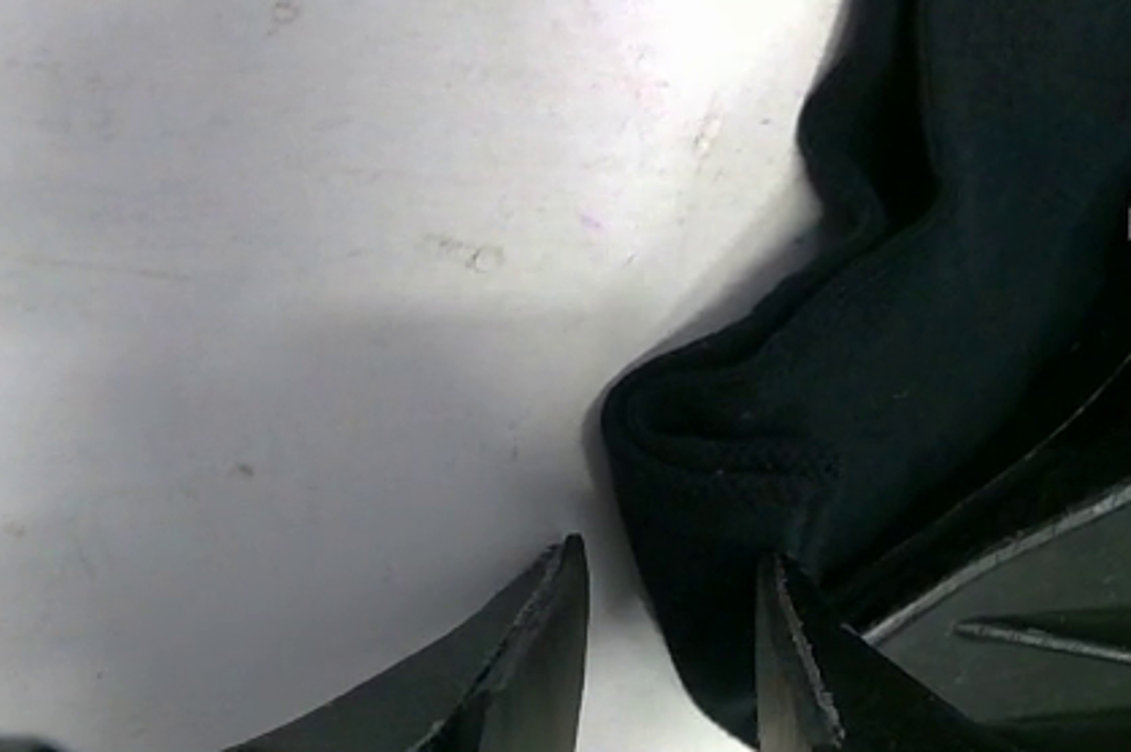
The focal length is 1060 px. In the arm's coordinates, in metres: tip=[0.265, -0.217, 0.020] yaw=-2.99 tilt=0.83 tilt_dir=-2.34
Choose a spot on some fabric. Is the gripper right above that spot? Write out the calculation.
Fabric: at (1024, 1)
Spot straight below the gripper: (656, 566)
Gap right in the image ≈ 0.073 m
Gap up in the image ≈ 0.074 m
Image right, in the arm's axes = (cos(yaw), sin(yaw)) = (cos(-2.99), sin(-2.99)) = (-0.989, -0.151)
Image up, in the arm's axes = (-sin(yaw), cos(yaw)) = (0.151, -0.989)
Move = gap right · image right + gap up · image up = 0.073 · (-0.989, -0.151) + 0.074 · (0.151, -0.989) = (-0.061, -0.084) m
New position = tip + move = (0.265, -0.217) + (-0.061, -0.084) = (0.204, -0.301) m
Distance to move = √((-0.061)² + (-0.084)²) = 0.104 m
Lined up (within 0.02 m)? 0.104 ≥ 0.02, so no
